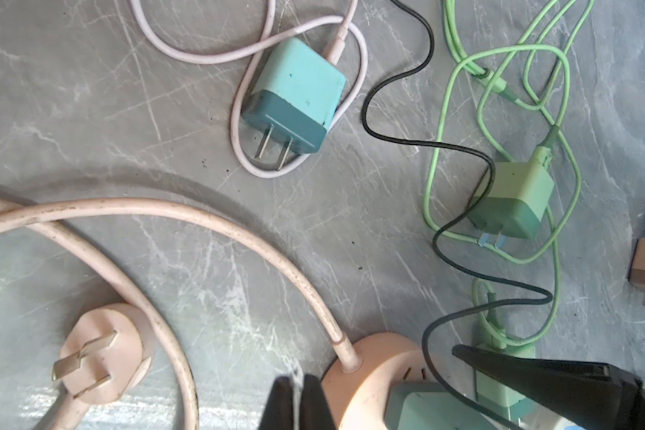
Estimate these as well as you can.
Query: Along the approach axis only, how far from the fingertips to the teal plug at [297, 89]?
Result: 13.9 cm
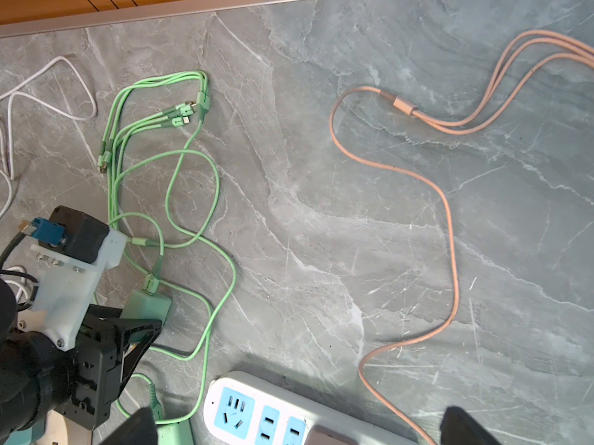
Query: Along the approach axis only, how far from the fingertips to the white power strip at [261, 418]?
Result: 11.7 cm
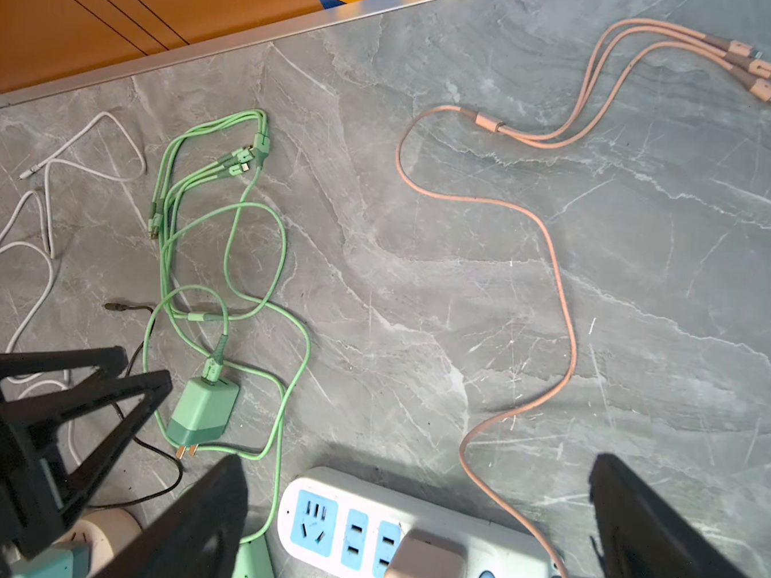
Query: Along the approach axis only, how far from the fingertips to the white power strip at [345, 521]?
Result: 10.3 cm
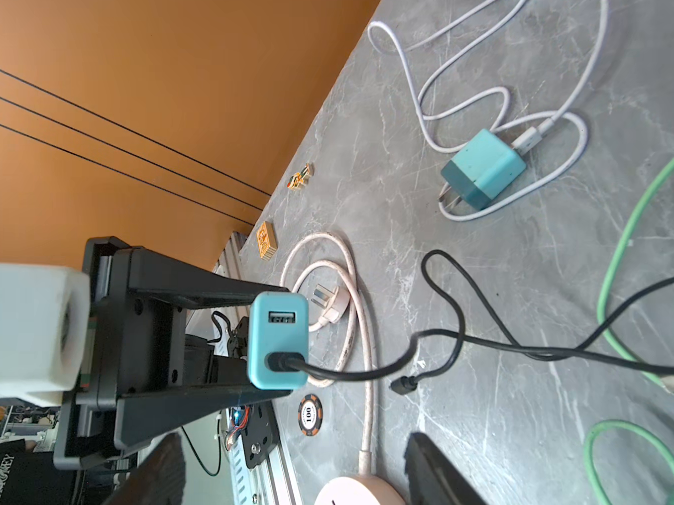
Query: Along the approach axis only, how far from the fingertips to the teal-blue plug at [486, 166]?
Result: 19.2 cm
